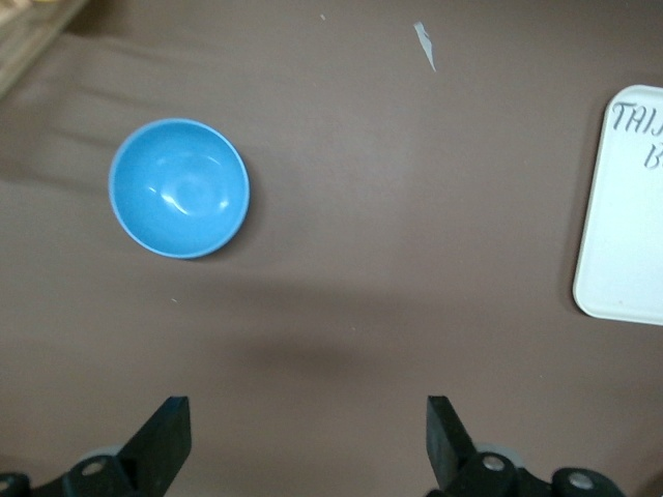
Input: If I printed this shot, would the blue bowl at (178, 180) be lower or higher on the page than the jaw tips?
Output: higher
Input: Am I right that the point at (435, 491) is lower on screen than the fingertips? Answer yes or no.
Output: yes
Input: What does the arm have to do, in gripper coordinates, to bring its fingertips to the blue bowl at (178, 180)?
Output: 15.7cm to the left; 11.6cm up; 27.3cm forward
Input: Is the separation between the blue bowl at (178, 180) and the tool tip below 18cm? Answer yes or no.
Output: no
